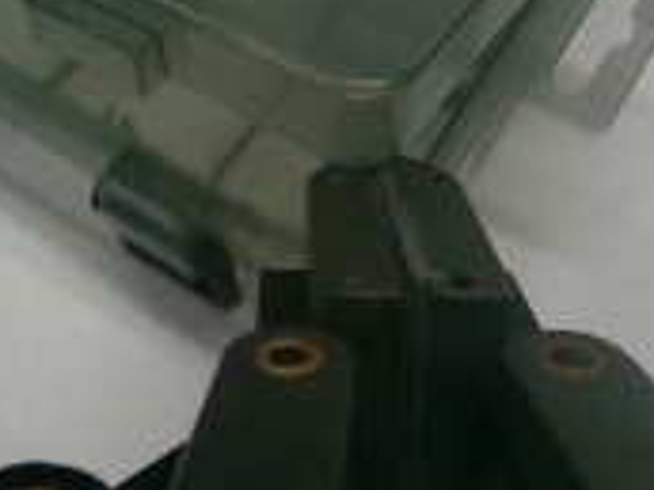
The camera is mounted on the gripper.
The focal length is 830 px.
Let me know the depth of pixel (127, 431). 15.8 centimetres
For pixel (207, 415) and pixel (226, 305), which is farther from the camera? pixel (226, 305)
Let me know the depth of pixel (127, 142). 14.0 centimetres
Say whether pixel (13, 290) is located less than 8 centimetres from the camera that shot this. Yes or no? no
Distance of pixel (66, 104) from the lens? 14.1 centimetres
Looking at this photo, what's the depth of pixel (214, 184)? 13.0 centimetres
